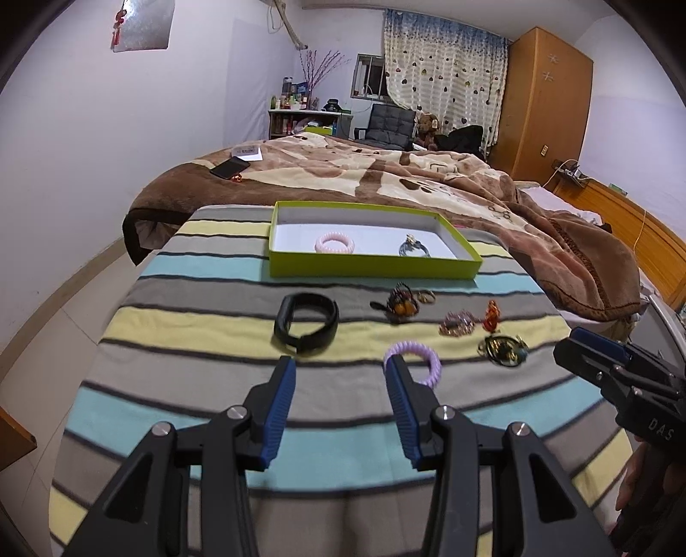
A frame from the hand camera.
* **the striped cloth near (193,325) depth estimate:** 21.4 cm
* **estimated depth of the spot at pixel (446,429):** 6.8 cm
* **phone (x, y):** (229,167)
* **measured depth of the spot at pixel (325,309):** 25.5 cm
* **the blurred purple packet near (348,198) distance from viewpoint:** blurred purple packet not found
